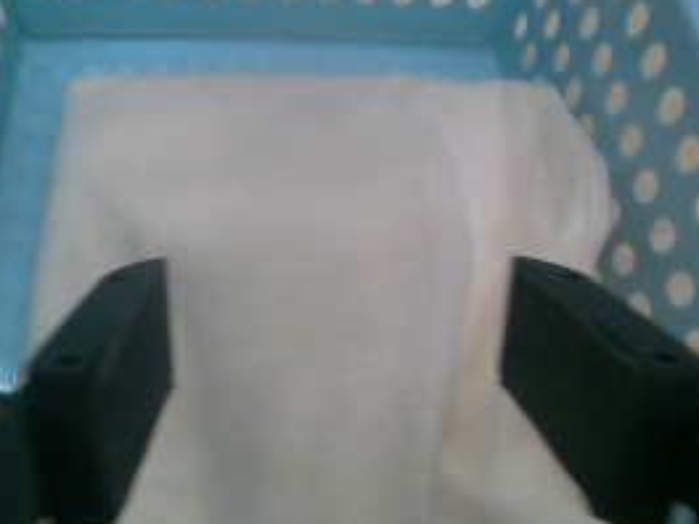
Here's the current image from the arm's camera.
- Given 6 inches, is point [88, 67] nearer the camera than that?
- No
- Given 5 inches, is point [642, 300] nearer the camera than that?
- No
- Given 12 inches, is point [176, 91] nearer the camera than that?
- Yes
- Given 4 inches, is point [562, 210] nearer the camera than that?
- No
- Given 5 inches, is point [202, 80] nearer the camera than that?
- No
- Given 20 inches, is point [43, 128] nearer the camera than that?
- Yes
